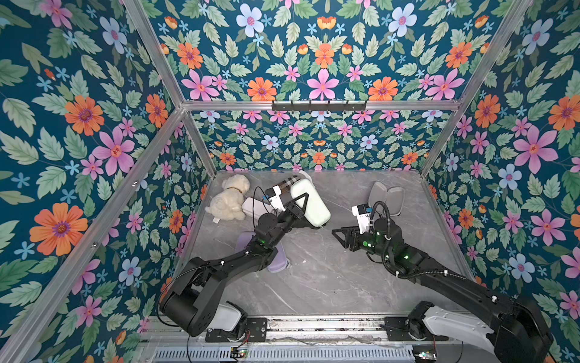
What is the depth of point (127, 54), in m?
0.698
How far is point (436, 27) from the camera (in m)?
0.745
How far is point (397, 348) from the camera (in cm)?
71.0
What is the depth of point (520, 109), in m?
0.709
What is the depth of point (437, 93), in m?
0.925
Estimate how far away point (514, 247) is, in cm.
73.9
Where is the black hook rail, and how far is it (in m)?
(329, 107), 0.943 m
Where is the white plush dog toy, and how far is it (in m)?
(226, 204), 0.981 m
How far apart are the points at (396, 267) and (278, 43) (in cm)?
81.9
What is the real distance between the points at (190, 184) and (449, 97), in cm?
122.8
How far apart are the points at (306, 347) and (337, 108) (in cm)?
90.1
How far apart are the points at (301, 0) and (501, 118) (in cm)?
78.4
